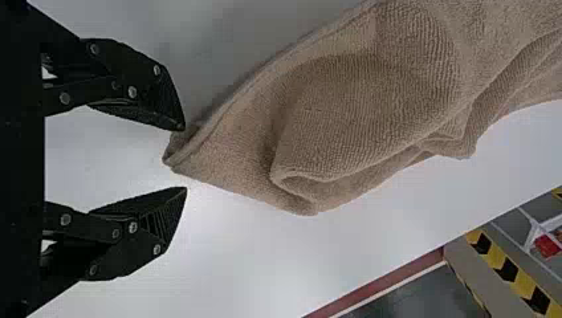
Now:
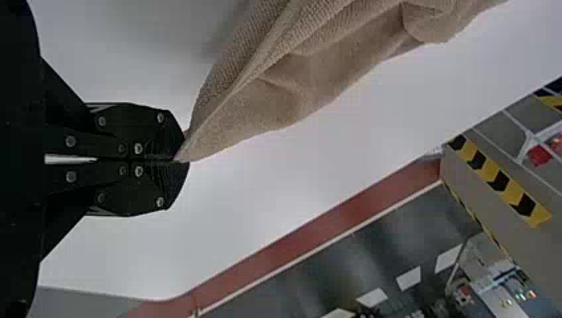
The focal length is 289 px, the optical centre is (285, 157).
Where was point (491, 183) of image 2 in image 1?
[498, 271]
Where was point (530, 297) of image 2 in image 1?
out of view
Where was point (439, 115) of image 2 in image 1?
[434, 221]
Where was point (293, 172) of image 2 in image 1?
[279, 272]
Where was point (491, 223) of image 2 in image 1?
[502, 316]
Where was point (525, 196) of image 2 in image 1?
[537, 290]
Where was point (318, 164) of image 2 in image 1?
[306, 265]
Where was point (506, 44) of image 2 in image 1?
[497, 160]
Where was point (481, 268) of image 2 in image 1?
out of view
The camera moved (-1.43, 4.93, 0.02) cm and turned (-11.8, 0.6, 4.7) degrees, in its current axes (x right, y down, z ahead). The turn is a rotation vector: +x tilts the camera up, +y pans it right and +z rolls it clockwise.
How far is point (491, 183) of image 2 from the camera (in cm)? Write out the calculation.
In image 1: (498, 271)
Lens distortion: small
Corrected for the turn = (498, 271) rotated by (11.8, -0.6, -4.7) degrees = (489, 190)
Shift in y = 190 - 183 = 7 px, too small to triangulate
Estimated depth ~ 187.1 cm
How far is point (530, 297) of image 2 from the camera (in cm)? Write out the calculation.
In image 1: out of view, so can't triangulate
Estimated depth ~ 982.0 cm
